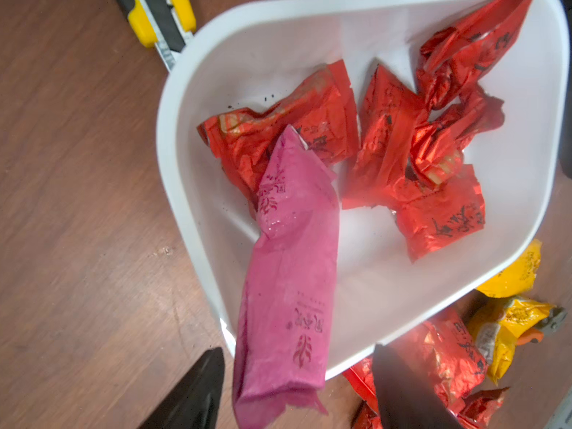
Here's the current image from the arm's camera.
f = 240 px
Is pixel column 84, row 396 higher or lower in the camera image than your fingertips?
lower
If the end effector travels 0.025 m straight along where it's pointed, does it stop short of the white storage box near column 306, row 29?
yes
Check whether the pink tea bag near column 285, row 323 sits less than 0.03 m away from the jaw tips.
yes
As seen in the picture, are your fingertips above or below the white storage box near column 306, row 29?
below
